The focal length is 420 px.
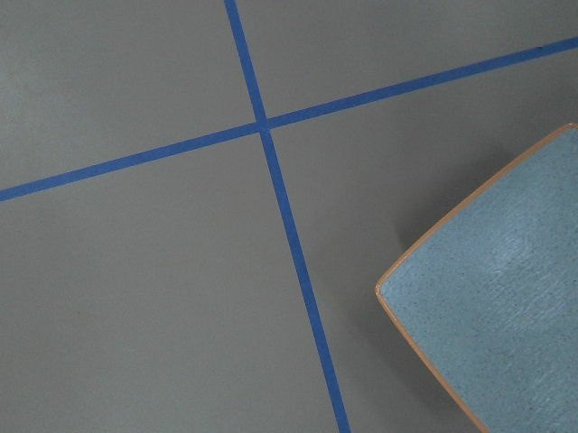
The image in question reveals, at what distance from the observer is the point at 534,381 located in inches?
13.12

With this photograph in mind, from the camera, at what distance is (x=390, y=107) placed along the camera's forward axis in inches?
15.28

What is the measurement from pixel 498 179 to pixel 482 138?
7.5cm

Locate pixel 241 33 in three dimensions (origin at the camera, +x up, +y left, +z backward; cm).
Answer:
(17.2, 4.4, -39.2)

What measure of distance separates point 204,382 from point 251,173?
19.6 cm

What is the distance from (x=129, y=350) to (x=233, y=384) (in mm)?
100

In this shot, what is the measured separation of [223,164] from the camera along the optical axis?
15.27 inches

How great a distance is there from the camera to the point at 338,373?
0.381 metres

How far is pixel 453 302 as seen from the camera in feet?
1.101

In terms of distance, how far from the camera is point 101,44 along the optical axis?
0.393 meters

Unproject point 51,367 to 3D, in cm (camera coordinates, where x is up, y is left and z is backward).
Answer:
(-13.8, 21.8, -38.4)

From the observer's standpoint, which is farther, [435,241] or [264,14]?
[264,14]

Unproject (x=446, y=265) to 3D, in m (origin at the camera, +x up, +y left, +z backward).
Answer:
(-0.038, -0.125, -0.333)

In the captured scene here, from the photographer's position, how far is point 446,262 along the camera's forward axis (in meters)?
0.332

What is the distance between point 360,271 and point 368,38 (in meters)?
0.216

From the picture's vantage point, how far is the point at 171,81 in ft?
1.282

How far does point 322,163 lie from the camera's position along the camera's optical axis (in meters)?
0.387

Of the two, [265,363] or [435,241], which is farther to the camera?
[265,363]

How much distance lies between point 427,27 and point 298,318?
0.970 ft

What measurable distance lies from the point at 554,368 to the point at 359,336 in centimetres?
15.6
